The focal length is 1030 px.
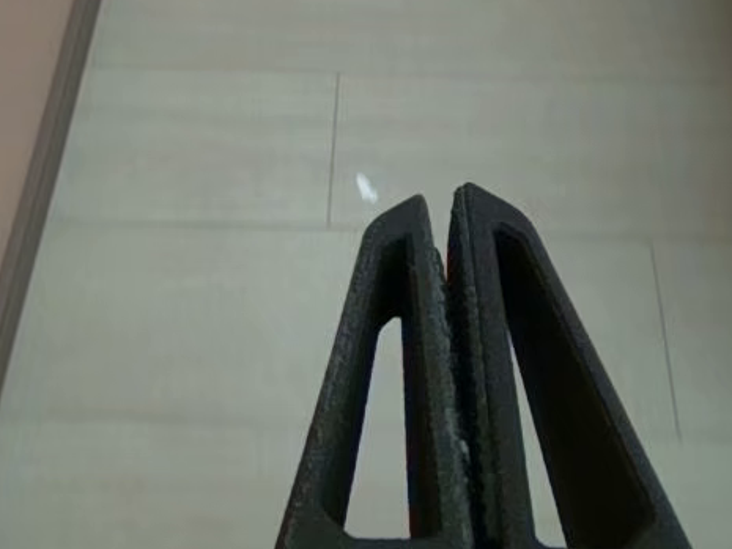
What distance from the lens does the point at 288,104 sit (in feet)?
3.329

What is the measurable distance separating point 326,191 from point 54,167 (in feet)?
0.841

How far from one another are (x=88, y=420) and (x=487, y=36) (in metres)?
0.558

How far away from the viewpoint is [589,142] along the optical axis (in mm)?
993

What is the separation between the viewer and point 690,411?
2.756 feet

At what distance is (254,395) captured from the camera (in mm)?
843

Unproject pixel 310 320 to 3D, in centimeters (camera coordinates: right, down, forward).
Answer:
(-4.7, 3.9, 88.3)

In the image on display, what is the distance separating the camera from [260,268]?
0.910 metres

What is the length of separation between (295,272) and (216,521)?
23.2 cm

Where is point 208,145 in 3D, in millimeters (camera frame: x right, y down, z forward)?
(-150, -124, 986)

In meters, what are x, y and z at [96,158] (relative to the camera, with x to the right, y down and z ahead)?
(-0.255, -0.111, 0.975)

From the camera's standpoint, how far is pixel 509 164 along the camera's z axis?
3.204 feet

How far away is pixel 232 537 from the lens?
780 mm

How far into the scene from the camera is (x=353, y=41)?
3.484 ft

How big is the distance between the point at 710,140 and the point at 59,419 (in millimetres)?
652

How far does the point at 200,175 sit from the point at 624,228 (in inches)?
15.51

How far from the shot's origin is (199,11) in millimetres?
1083

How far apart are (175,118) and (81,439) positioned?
340mm
